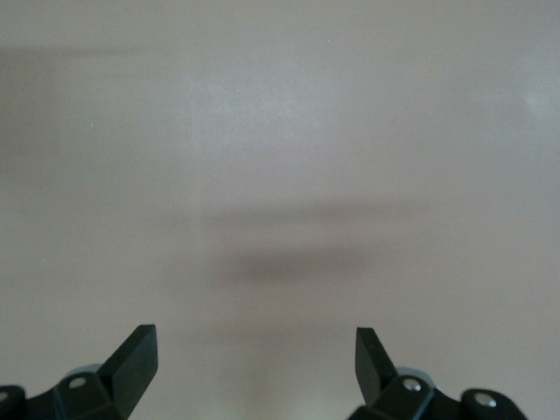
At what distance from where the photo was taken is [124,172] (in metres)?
0.552

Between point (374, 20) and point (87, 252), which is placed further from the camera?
point (87, 252)

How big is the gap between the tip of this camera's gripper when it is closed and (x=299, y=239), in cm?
41.1

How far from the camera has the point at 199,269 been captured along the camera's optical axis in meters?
0.579

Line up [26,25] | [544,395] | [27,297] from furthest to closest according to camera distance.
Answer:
1. [544,395]
2. [27,297]
3. [26,25]

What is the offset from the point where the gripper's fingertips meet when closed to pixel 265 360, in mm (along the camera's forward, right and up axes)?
(444, -19, -208)

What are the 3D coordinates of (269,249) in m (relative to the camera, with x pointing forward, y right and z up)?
(0.575, -0.021, -0.065)

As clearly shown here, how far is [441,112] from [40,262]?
2.344 ft

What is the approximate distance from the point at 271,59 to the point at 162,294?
431 millimetres

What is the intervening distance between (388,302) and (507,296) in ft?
0.696

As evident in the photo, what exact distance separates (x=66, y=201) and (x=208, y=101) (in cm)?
29.0

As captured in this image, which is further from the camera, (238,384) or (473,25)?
(238,384)

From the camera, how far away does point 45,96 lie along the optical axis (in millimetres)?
531

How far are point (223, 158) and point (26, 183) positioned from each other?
32.9cm

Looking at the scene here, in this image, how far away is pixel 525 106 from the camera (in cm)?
54.1

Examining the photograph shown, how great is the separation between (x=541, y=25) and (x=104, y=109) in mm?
696

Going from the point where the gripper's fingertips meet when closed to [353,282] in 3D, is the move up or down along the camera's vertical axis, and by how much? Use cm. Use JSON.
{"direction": "down", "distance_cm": 6.3}

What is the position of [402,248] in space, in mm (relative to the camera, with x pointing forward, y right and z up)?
(577, 206, -64)

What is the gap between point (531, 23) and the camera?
52.1 cm

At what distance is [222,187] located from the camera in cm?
55.7

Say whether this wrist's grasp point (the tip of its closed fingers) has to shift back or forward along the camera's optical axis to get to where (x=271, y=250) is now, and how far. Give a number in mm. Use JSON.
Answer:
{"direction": "forward", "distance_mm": 411}

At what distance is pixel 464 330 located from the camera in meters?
0.602

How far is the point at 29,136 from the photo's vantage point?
0.541 metres

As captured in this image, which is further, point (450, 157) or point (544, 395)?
point (544, 395)

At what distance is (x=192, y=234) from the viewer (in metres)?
0.569

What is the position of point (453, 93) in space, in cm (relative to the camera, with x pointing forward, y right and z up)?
(53.7, 27.4, 18.9)

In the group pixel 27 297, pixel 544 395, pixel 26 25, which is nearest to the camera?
pixel 26 25
